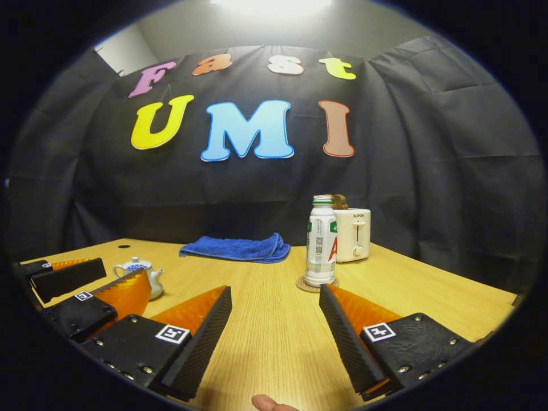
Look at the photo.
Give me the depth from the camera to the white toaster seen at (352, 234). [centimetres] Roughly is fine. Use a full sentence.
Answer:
In camera coordinates, the white toaster seen at (352, 234) has a depth of 46 centimetres.
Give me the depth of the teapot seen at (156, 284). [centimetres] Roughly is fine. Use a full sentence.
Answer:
In camera coordinates, the teapot seen at (156, 284) has a depth of 25 centimetres.
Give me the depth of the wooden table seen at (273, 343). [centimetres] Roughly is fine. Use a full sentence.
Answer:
In camera coordinates, the wooden table seen at (273, 343) has a depth of 16 centimetres.
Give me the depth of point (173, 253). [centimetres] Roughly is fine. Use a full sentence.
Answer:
In camera coordinates, point (173, 253) has a depth of 54 centimetres.
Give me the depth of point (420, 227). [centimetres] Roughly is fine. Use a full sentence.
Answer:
In camera coordinates, point (420, 227) has a depth of 61 centimetres.
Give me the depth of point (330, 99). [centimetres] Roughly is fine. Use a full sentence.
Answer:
In camera coordinates, point (330, 99) has a depth of 69 centimetres.
